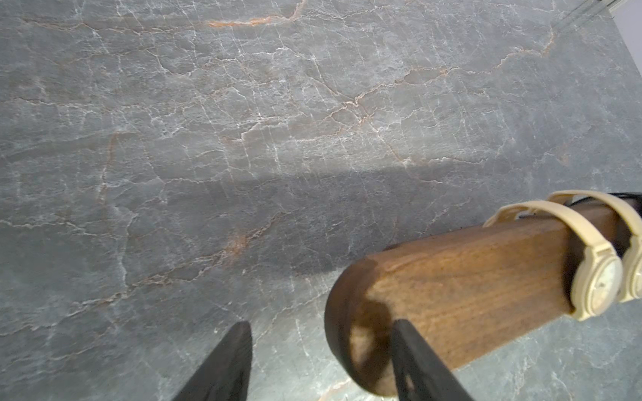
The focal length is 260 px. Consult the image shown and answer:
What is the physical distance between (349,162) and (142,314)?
0.544 feet

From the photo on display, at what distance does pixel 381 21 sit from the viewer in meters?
0.265

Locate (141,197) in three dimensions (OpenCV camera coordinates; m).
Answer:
(-0.111, -0.002, 0.155)

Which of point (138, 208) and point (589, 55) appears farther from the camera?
point (589, 55)

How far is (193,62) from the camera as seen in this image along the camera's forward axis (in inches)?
7.37

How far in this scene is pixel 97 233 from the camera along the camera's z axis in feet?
0.474

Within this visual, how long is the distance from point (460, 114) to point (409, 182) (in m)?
0.108

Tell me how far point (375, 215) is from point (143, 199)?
6.36 inches

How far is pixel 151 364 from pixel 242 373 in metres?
0.089

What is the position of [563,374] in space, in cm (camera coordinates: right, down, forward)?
(20.8, 14.0, 22.8)

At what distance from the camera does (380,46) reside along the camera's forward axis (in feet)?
0.838

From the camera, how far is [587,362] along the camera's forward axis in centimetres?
24.1

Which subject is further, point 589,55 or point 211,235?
point 589,55

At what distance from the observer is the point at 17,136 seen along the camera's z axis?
0.142 meters

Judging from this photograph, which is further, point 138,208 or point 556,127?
point 556,127

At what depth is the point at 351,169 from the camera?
209 mm

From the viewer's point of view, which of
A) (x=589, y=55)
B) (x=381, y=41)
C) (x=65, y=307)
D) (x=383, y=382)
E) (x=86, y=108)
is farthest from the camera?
(x=589, y=55)

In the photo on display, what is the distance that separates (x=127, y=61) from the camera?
17.2 cm

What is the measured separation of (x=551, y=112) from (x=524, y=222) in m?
0.285

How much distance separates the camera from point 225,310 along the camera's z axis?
156 millimetres

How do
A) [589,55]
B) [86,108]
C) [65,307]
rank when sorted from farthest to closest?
[589,55]
[86,108]
[65,307]

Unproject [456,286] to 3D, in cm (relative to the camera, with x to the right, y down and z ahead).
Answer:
(5.7, 3.4, 11.1)

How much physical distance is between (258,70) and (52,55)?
0.131 metres
